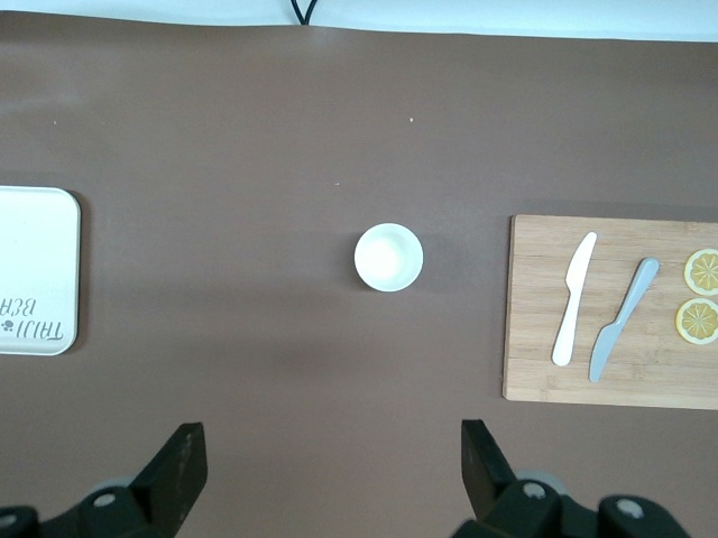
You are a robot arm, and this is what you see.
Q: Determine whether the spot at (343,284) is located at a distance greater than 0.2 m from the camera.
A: yes
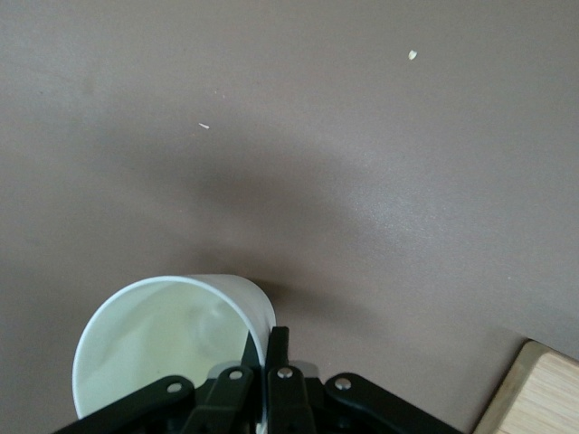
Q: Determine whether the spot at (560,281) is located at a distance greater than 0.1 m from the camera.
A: yes
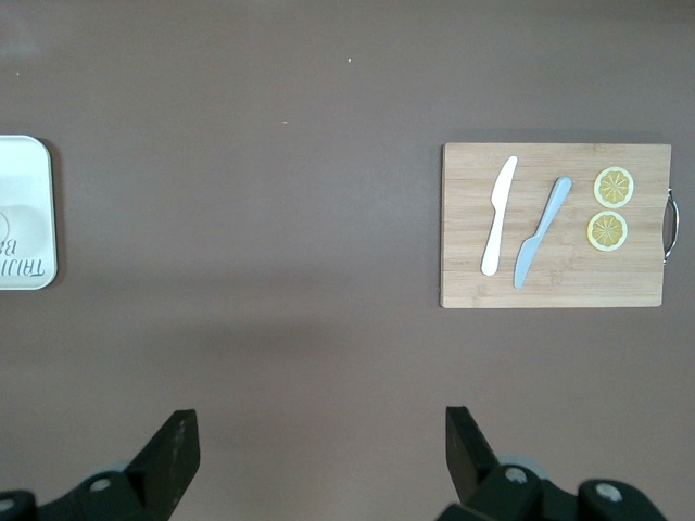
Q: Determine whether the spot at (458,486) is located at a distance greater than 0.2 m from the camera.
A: no
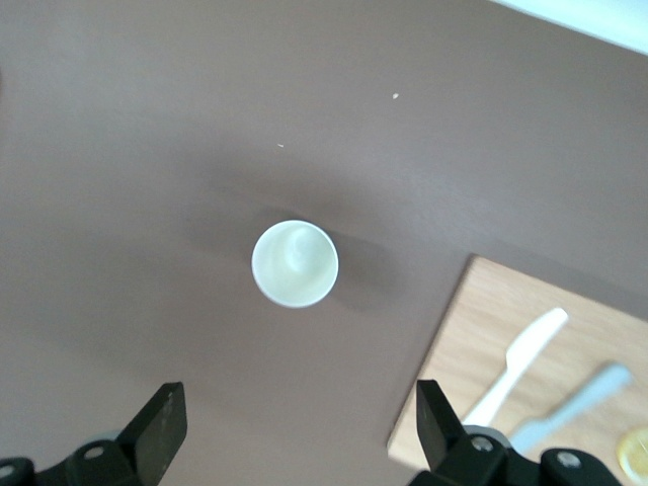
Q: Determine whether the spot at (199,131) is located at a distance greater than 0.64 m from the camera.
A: no
